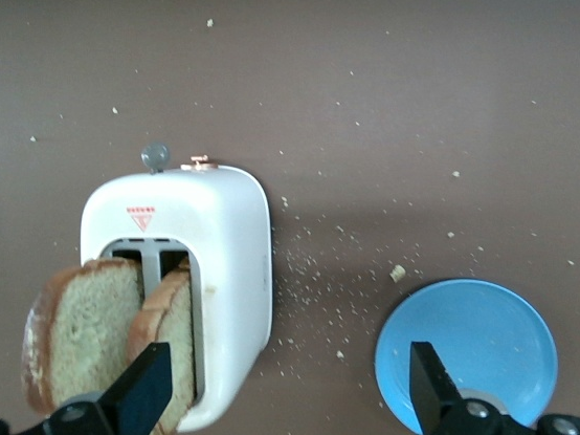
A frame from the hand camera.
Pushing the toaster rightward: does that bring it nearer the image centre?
Yes
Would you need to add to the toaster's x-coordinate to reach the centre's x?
Yes
